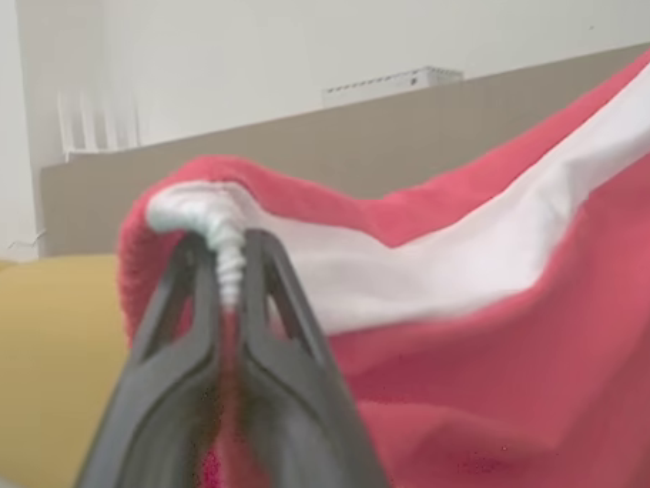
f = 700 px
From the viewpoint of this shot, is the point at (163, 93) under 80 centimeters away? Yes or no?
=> no
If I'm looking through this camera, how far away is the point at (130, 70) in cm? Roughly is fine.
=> 175 centimeters
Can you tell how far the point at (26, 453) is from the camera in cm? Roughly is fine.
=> 113 centimeters
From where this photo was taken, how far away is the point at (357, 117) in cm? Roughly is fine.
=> 104 centimeters
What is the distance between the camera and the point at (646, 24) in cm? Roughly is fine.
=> 103 centimeters
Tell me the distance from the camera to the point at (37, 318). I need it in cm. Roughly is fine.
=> 111 centimeters
